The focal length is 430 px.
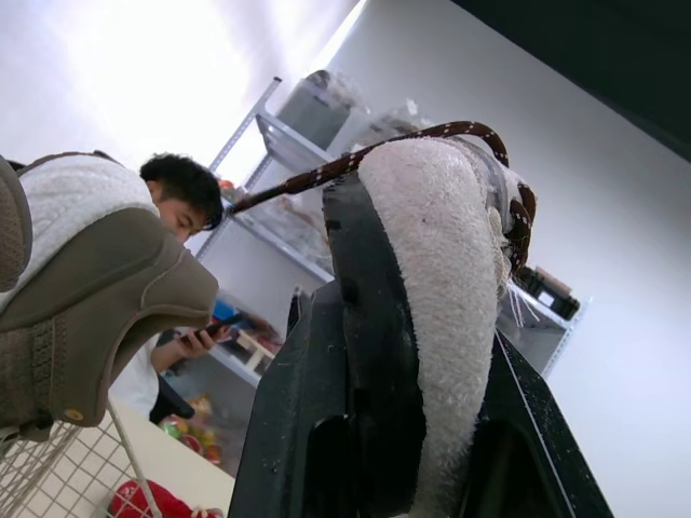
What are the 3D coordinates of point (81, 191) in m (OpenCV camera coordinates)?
(-0.129, -0.033, 0.205)

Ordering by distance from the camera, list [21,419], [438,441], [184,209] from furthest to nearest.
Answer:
[184,209] → [21,419] → [438,441]

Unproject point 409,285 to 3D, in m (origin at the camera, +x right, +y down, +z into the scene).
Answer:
(0.009, 0.004, 0.061)

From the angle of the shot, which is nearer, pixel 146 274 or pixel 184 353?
pixel 146 274

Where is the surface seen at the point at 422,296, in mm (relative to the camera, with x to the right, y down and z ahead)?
(11, 5, 60)

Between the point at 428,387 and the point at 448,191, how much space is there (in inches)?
1.20

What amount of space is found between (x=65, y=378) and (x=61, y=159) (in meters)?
0.106

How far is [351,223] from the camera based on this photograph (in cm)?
7.8

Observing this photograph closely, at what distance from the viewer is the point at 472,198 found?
0.227 ft

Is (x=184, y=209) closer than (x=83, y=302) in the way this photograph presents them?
No

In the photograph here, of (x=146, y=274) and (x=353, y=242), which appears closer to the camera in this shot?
(x=353, y=242)

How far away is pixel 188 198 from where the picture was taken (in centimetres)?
100.1

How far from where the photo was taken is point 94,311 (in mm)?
193

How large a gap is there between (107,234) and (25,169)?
51 mm

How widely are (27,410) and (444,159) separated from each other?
0.211m

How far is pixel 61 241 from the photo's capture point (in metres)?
0.195

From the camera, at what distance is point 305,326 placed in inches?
2.78

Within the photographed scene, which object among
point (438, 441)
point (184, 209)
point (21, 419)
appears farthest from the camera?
point (184, 209)

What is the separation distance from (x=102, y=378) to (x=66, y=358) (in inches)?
0.69

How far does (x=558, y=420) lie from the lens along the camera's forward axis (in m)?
0.058

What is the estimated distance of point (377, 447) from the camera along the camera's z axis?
0.187 feet

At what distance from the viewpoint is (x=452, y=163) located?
7.4 centimetres

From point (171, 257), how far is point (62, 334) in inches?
2.29
